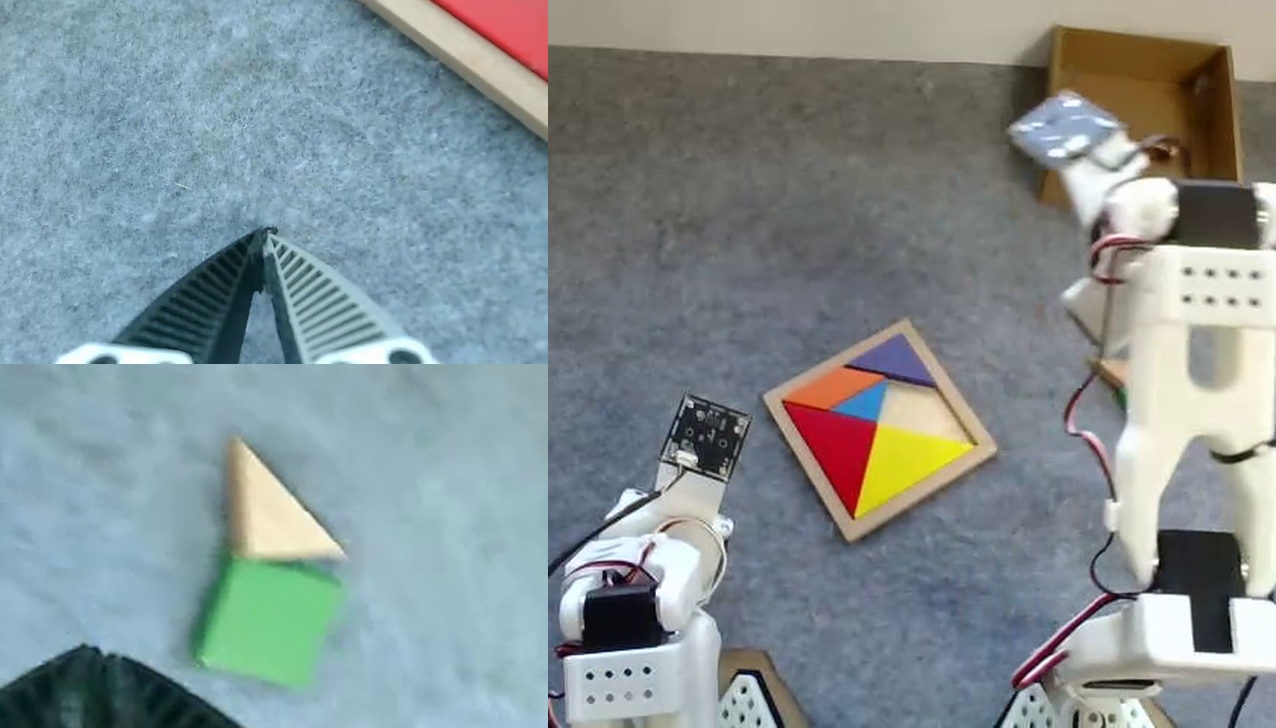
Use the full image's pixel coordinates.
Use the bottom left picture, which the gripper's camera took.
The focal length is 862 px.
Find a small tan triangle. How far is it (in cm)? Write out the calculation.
Location: (277, 522)
Edge pixels: (230, 552), (292, 495)
Size in the image = √((292 − 230)² + (552 − 495)²) = 84 px
Real size ≈ 2.5 cm
Distance = focal length × real size / size in the image = 862 × 2.5 / 84 = 25.7 cm
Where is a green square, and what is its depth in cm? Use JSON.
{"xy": [270, 616], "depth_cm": 25.4}
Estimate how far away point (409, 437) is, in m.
0.26
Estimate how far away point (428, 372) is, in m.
0.25
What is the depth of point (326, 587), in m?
0.25
